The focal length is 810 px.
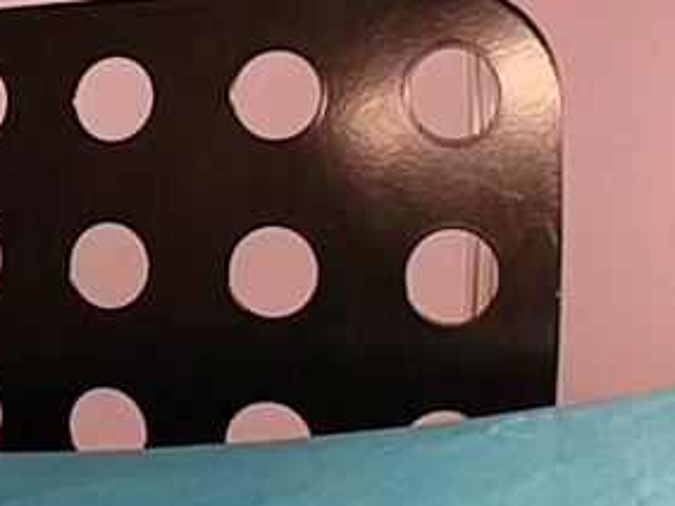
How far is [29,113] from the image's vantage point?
202 mm

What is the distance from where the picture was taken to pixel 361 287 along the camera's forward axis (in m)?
0.192

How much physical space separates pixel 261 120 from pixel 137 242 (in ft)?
0.143

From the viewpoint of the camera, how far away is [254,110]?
0.194m

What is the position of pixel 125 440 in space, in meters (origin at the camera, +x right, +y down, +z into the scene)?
(-0.054, 0.049, 0.201)

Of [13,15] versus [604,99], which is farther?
[604,99]

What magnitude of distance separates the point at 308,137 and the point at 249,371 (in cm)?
5.8

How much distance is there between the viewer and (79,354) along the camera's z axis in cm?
20.2

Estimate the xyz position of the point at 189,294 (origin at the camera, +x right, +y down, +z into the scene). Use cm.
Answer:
(-3.6, 1.0, 19.8)

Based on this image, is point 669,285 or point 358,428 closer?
point 358,428

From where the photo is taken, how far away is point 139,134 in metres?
0.198

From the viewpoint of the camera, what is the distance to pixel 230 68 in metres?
0.195

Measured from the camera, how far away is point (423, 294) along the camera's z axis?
19.1 cm

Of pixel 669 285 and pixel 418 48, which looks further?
pixel 669 285

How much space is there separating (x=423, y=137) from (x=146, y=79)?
0.232ft

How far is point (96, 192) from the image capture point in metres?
0.200

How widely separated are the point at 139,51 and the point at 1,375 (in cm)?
9.5

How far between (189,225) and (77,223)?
0.100ft

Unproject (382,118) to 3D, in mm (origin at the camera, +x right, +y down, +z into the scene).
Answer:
(11, -32, 190)

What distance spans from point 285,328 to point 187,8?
0.083 metres

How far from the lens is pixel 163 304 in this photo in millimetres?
199
